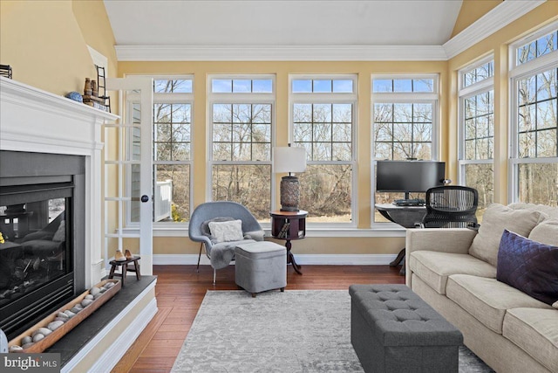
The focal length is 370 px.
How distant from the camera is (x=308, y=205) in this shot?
5.02 m

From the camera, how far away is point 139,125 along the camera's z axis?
11.5 feet

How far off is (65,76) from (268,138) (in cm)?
255

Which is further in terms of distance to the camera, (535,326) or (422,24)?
(422,24)

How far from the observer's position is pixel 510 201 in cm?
380

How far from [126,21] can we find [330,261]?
13.3 feet

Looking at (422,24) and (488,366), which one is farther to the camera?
(422,24)

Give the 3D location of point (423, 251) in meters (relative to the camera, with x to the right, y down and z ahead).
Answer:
(1.34, 0.60, 3.40)

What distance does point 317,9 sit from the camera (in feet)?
14.8

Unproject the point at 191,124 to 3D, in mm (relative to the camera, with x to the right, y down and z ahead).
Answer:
(-1188, -840, 4973)

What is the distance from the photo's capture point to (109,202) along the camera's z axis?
458 centimetres

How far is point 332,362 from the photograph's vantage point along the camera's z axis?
7.66ft

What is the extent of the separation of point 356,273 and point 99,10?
441cm

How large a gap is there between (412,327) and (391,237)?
10.2 feet

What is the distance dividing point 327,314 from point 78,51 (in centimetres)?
326

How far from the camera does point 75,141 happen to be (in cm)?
263

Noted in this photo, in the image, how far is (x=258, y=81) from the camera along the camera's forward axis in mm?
4992

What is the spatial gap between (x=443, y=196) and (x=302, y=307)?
206 cm

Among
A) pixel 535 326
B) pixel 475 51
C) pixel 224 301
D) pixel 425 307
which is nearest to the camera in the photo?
pixel 535 326

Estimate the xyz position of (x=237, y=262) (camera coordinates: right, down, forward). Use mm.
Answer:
(-432, 790, 3820)

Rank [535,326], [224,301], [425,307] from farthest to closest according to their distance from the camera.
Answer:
[224,301], [425,307], [535,326]

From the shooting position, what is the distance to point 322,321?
118 inches

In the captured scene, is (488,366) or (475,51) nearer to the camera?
(488,366)
